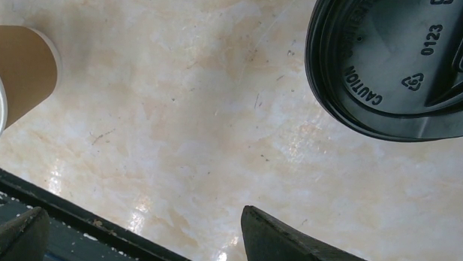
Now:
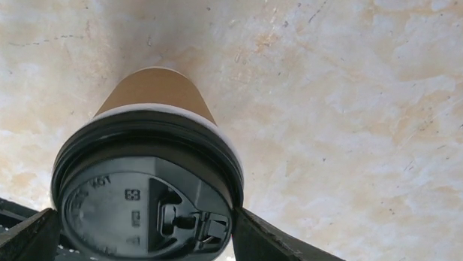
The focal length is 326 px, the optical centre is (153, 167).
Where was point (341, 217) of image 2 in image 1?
[216, 165]
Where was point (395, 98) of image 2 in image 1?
[210, 29]
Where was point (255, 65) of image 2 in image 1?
[86, 16]
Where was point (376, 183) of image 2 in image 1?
[233, 123]
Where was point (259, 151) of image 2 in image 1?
[116, 95]
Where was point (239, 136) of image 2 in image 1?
[96, 81]
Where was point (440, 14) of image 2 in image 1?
out of view
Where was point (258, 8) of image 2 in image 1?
out of view
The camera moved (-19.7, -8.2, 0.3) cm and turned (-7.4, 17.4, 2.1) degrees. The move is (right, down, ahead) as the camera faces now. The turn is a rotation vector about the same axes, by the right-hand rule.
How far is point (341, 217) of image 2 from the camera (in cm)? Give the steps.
In image 1: (216, 165)
Lens distortion: small
Without the rotation = (216, 165) rotated by (7.4, -17.4, -2.1) degrees = (115, 122)
Disparity in x = 115 - 341 = -226 px
Pixels from centre = 115 - 153 = -38 px
Depth = (focal length * move right - pixels from centre * move ahead) / disparity = (326 * (-19.7) - (-38) * 0.3) / (-226) = (-6422.2 - (-11.4)) / (-226) = -6410.8 / (-226) = 28.4 cm
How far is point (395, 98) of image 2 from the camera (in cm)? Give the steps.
In image 1: (210, 29)
Lens distortion: small
Without the rotation = (210, 29) rotated by (7.4, -17.4, -2.1) degrees = (104, -24)
Disparity in x = 104 - 395 = -291 px
Pixels from centre = 104 - 153 = -49 px
Depth = (focal length * move right - pixels from centre * move ahead) / disparity = (326 * (-19.7) - (-49) * 0.3) / (-291) = (-6422.2 - (-14.7)) / (-291) = -6407.5 / (-291) = 22.0 cm
